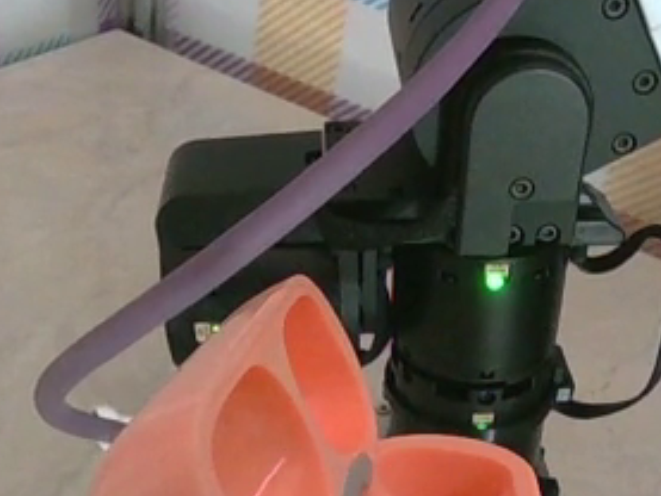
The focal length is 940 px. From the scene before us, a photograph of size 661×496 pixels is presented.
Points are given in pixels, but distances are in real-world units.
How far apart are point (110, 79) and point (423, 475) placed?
29.45 inches

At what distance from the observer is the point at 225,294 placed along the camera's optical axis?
275 millimetres

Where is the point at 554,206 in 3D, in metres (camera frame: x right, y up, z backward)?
(0.060, 0.011, -0.251)

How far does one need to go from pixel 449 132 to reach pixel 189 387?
185 mm

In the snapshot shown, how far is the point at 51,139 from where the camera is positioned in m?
0.708

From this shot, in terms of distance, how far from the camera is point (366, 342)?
29.9cm

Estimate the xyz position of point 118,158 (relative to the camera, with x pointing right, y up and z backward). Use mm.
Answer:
(-150, 62, -701)

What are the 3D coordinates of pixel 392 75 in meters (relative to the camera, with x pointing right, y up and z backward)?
(0.057, 0.152, -0.858)

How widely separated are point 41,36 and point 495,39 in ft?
2.314

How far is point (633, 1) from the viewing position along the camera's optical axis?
9.09 inches

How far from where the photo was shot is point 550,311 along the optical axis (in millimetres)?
293

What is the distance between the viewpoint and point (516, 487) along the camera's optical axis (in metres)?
0.096

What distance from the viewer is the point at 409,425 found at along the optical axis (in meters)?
0.322

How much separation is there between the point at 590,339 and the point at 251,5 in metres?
0.479

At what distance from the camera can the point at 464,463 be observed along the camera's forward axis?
10.2cm

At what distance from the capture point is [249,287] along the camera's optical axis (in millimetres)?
276

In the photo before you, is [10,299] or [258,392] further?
[10,299]

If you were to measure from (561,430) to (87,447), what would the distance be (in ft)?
0.840
